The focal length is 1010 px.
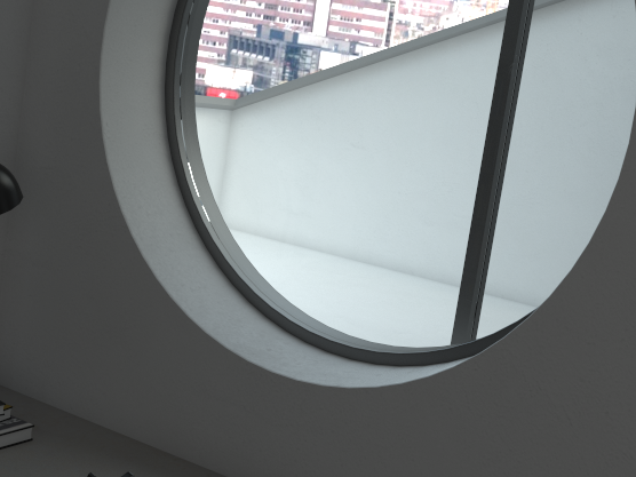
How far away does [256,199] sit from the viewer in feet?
75.7

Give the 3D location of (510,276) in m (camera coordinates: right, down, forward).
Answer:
(7.46, 1.46, 38.92)

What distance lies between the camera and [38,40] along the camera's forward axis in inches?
114

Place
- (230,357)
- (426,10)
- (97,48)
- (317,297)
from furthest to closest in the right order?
(426,10) → (317,297) → (97,48) → (230,357)

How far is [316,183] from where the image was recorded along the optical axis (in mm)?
22966

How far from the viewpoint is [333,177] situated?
2293 cm

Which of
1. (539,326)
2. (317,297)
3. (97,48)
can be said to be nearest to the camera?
(539,326)

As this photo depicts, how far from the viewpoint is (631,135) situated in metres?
2.00

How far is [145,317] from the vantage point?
8.95 feet

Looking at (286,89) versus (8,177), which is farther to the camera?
(286,89)

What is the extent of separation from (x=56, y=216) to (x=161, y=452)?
0.72 metres

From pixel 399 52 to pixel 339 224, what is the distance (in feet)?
13.4

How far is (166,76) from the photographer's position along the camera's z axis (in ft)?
9.81

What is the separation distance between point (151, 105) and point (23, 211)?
0.47m

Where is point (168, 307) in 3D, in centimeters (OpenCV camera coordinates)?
(-39, 18, 269)

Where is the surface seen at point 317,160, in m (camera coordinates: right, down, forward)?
(-0.01, -1.76, 22.95)

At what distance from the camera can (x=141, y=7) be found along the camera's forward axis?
2848 millimetres

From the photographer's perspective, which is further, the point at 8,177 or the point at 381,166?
the point at 381,166

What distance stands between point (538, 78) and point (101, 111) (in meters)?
37.3

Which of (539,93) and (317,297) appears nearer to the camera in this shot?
(317,297)

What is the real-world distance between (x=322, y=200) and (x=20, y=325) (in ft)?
65.7

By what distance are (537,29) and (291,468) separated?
124 ft

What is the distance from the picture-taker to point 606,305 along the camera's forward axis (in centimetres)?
205
